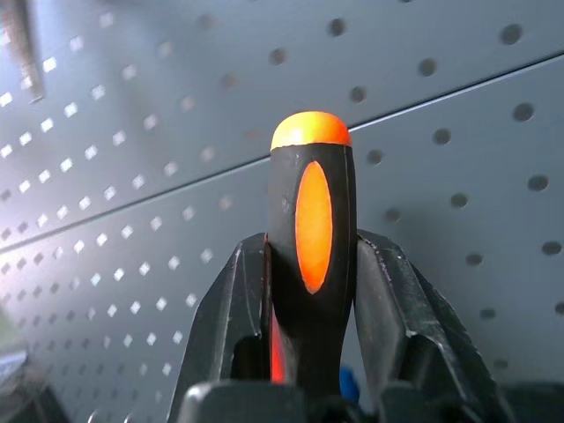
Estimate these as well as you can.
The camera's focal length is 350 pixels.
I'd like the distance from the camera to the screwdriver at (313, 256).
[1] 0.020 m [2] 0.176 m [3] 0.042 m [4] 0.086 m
4

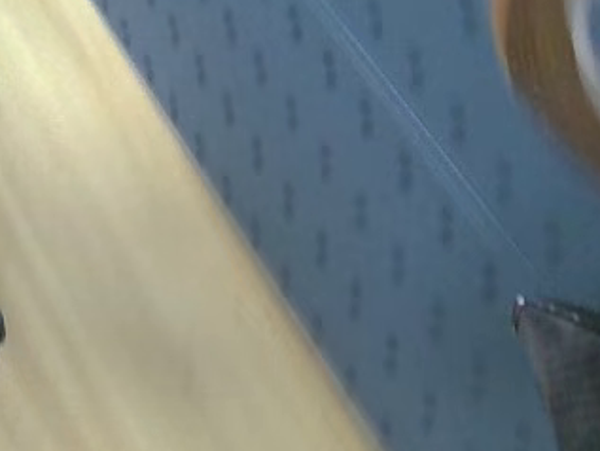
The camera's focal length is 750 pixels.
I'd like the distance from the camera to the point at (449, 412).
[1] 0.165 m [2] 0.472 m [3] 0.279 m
3

